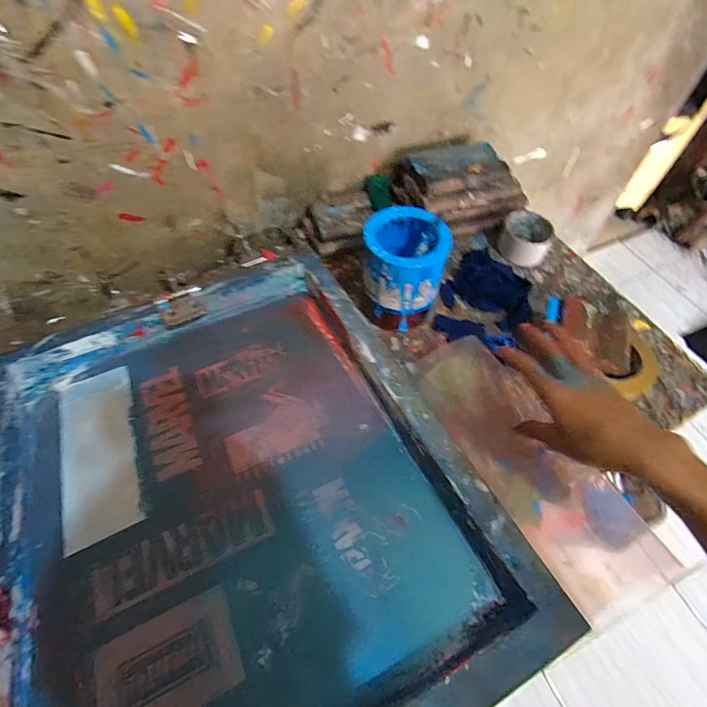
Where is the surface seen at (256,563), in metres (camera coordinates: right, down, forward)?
(-0.093, 0.201, 0.389)

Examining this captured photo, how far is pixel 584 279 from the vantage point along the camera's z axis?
684mm

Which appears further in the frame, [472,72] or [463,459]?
[472,72]

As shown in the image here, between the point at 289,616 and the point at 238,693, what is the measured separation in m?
0.063

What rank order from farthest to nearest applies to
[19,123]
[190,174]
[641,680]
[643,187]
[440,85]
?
[643,187], [641,680], [440,85], [190,174], [19,123]

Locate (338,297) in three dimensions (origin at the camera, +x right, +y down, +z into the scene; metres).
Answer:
(-0.020, -0.078, 0.565)

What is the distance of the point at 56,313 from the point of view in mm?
651

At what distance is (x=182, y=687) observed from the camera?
326 mm

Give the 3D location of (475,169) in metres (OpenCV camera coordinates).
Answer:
(0.200, -0.302, 0.666)

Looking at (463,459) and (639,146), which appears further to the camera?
(639,146)

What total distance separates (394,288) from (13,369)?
499 mm

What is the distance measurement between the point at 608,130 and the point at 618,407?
84.4 cm

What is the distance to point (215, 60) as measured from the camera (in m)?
0.489

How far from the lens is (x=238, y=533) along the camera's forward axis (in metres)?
0.407

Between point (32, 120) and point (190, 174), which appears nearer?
point (32, 120)

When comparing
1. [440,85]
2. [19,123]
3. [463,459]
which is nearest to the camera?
[463,459]

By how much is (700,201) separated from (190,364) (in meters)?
1.998

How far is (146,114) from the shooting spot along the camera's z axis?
1.650 feet

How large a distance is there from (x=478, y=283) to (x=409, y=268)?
0.187m

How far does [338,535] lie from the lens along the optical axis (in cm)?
40.6

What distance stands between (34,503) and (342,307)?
0.411m

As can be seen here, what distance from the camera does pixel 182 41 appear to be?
0.462 meters

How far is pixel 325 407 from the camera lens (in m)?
0.499
